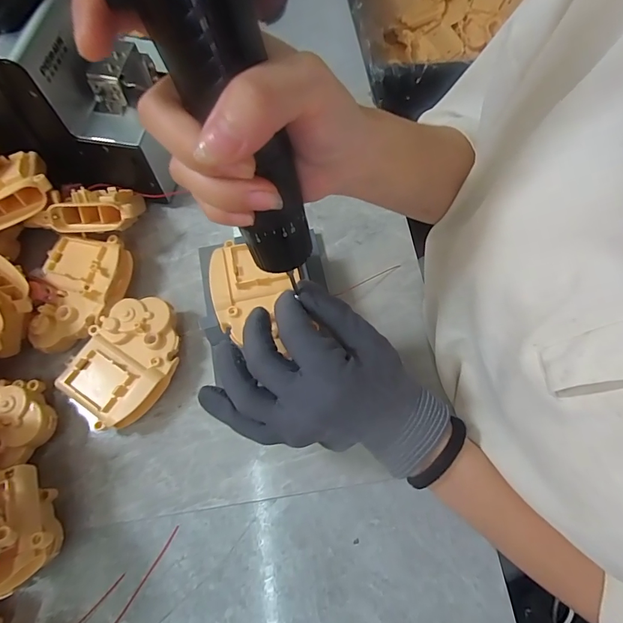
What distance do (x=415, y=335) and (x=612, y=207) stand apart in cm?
21.0

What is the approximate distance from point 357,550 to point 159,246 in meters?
0.310

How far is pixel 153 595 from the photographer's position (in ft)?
0.940

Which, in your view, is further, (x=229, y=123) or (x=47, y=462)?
(x=47, y=462)

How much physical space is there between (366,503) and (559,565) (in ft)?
0.413

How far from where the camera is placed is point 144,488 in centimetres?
31.3

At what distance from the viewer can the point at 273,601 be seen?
0.285 meters

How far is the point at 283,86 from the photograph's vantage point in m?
0.139

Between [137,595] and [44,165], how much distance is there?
351 millimetres

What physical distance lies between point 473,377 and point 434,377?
6.6cm

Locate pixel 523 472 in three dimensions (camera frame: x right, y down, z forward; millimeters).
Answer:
(116, 88, 222)

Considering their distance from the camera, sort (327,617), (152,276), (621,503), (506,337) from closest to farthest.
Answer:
(621,503) < (506,337) < (327,617) < (152,276)

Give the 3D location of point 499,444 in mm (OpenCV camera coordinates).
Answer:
(111, 79, 241)

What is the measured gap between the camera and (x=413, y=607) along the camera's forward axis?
0.283m

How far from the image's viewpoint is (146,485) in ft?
1.030

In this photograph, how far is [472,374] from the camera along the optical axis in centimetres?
28.1

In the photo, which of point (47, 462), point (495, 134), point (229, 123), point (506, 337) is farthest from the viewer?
point (47, 462)

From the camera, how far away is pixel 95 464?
31.9 cm

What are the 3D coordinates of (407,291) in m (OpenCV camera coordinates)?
(0.088, -0.018, 0.370)

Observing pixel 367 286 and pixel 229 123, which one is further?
pixel 367 286

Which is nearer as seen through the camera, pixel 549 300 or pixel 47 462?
pixel 549 300

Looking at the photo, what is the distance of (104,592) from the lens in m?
0.288

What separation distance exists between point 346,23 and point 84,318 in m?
0.468
